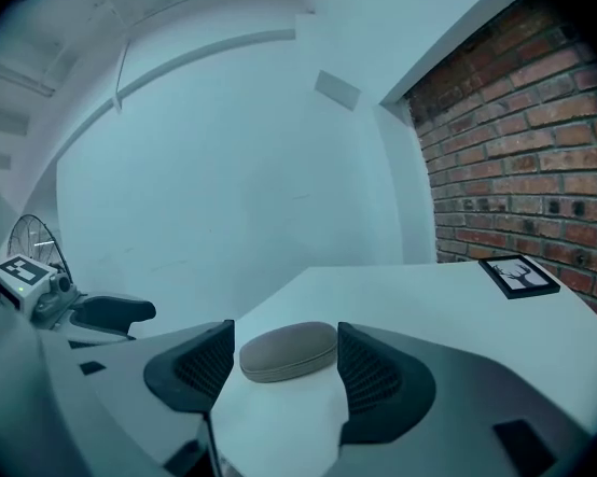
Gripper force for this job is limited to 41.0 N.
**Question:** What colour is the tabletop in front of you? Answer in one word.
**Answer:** White

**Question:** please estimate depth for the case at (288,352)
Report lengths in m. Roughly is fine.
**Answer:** Roughly 0.20 m.

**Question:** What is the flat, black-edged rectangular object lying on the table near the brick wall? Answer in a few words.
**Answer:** A framed deer picture

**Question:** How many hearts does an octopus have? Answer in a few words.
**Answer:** Three hearts

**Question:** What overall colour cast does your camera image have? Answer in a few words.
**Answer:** A cool blue-green tint

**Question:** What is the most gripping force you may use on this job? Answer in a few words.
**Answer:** 41.0 N

